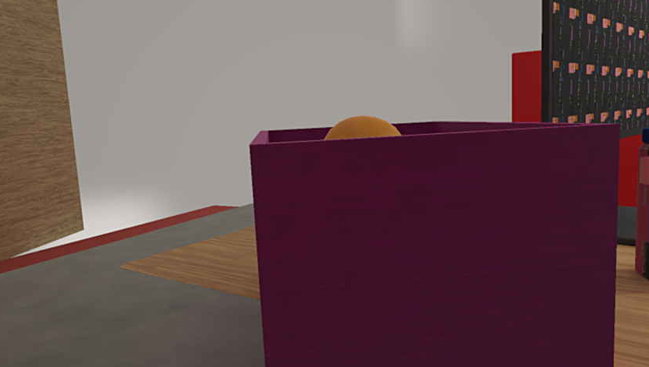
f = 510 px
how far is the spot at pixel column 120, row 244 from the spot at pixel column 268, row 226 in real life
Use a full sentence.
The 3D distance between the spot at pixel column 268, row 226 and the spot at pixel column 120, row 244 comes to 610mm.
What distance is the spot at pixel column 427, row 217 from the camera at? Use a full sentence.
The estimated depth of the spot at pixel column 427, row 217 from the camera is 270mm.
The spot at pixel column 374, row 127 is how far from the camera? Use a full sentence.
From the viewpoint of this photo, the spot at pixel column 374, row 127 is 356mm away.
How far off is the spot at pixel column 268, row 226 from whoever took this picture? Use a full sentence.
The range from the camera to the spot at pixel column 268, row 226 is 261mm.
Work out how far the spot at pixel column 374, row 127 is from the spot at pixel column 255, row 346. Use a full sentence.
The 3D distance between the spot at pixel column 374, row 127 and the spot at pixel column 255, row 346 comes to 202mm.
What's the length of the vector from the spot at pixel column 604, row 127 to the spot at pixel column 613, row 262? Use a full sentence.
Between the spot at pixel column 604, row 127 and the spot at pixel column 613, row 262, the distance is 77mm.
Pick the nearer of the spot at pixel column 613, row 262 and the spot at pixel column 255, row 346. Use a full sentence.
Of the spot at pixel column 613, row 262 and the spot at pixel column 255, row 346, the shallower in depth is the spot at pixel column 613, row 262.
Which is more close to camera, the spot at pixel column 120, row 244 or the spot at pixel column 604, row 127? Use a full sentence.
Of the spot at pixel column 120, row 244 and the spot at pixel column 604, row 127, nearest the camera position is the spot at pixel column 604, row 127.
